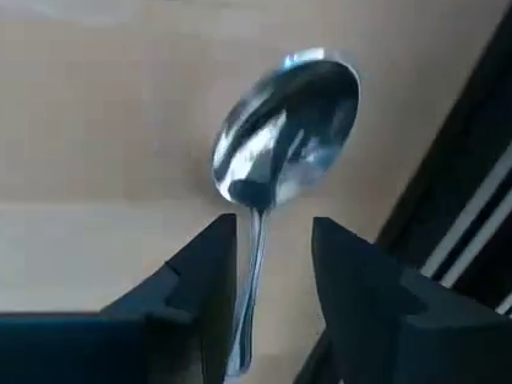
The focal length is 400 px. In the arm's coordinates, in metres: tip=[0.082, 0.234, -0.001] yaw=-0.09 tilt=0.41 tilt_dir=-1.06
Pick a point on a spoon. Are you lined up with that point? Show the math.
Spoon: pixel (283, 126)
Where the gripper would land: (268, 206)
Offset right in the image ≈ 0.004 m
Offset up in the image ≈ 0.025 m
Image right, in the arm's axes = (cos(yaw), sin(yaw)) = (cos(-0.09), sin(-0.09)) = (0.996, -0.090)
Image up, in the arm's axes = (-sin(yaw), cos(yaw)) = (0.090, 0.996)
Move = offset right * image right + offset up * image up = 0.004 * (0.996, -0.090) + 0.025 * (0.090, 0.996) = (0.006, 0.025) m
Goal = tip + move = (0.082, 0.234) + (0.006, 0.025) = (0.088, 0.259) m
Length of the move = sqrt(0.006^2 + 0.025^2) = 0.026 m
Lined up (within 0.02 m)? 0.026 >= 0.02, so no
